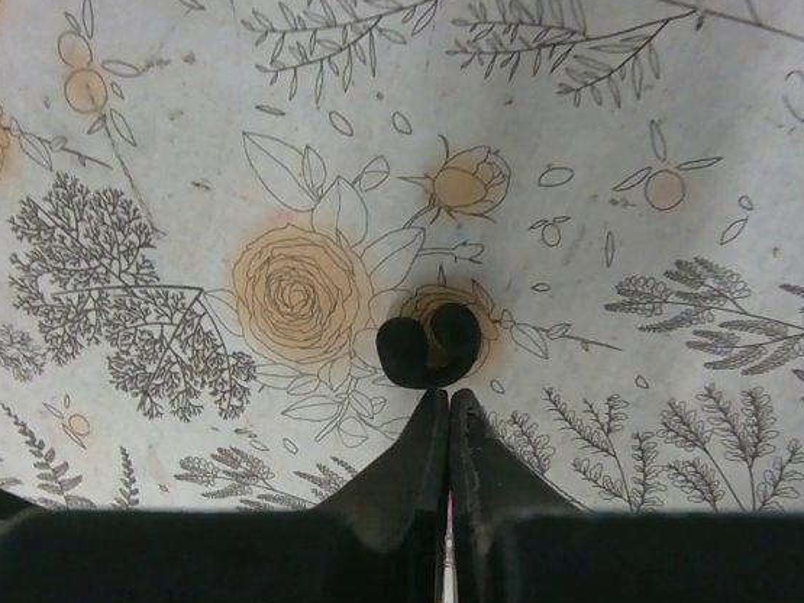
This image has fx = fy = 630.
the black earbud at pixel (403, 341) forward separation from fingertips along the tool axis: 0.7 inches
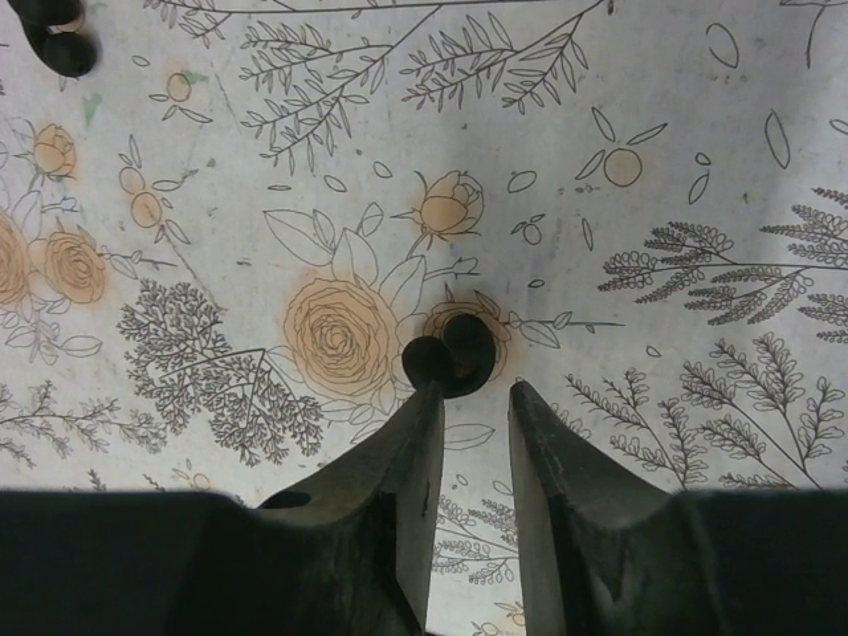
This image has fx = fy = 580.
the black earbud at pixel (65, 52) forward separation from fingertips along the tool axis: 3.4 inches
